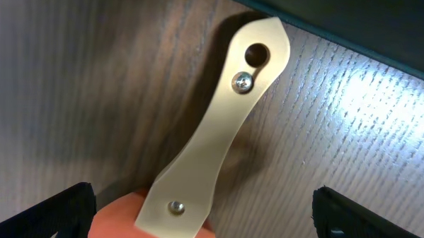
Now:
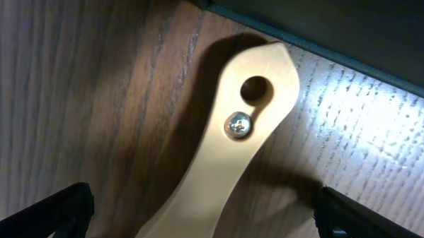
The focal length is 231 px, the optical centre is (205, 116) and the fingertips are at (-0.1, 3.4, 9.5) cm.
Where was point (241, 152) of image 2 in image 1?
[244, 103]
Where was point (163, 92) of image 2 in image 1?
[184, 58]
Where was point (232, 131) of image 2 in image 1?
[237, 86]
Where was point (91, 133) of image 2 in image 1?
[125, 91]
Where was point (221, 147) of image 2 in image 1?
[229, 99]
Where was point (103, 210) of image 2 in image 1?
[130, 157]
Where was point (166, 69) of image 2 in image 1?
[187, 39]
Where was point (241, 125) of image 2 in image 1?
[244, 82]
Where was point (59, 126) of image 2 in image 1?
[100, 85]
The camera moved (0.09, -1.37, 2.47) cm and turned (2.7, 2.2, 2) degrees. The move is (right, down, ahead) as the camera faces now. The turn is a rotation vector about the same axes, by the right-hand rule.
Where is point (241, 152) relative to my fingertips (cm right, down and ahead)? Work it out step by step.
In image 1: (244, 103)
Lens distortion: small
Corrected for the turn = (244, 103) rotated by (-2.7, -2.2, -2) degrees = (235, 113)
Disparity in y = 113 - 152 = -39 px
Pixels from centre = 113 - 116 = -3 px
Depth = (focal length × move down - pixels from centre × move ahead) / disparity = (231 × (-1.37) - (-3) × 2.47) / (-39) = (-316.47 - (-7.41)) / (-39) = -309.06 / (-39) = 7.9 cm
Right of the camera = (x - centre x) × depth / focal length = (241 - 205) × 7.9 / 231 = 1.2 cm
Down from the camera = (y - centre y) × depth / focal length = (152 - 116) × 7.9 / 231 = 1.2 cm
From the fingertips = (right, down, depth) - fingertips = (1.2, 1.2, 7.9) - (-0.1, 3.4, 9.5) = (1.3, -2.2, -1.6) cm
Is that point where the fingertips would close? no
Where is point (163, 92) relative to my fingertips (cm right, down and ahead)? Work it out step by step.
In image 1: (184, 58)
Lens distortion: small
Corrected for the turn = (184, 58) rotated by (-2.7, -2.2, -2) degrees = (173, 70)
Disparity in y = 70 - 92 = -22 px
Pixels from centre = 70 - 116 = -46 px
Depth = (focal length × move down - pixels from centre × move ahead) / disparity = (231 × (-1.37) - (-46) × 2.47) / (-22) = (-316.47 - (-113.62)) / (-22) = -202.85 / (-22) = 9.2 cm
Right of the camera = (x - centre x) × depth / focal length = (163 - 205) × 9.2 / 231 = -1.7 cm
Down from the camera = (y - centre y) × depth / focal length = (92 - 116) × 9.2 / 231 = -1.0 cm
From the fingertips = (right, down, depth) - fingertips = (-1.7, -1.0, 9.2) - (-0.1, 3.4, 9.5) = (-1.6, -4.4, -0.3) cm
Is that point where the fingertips would close? no
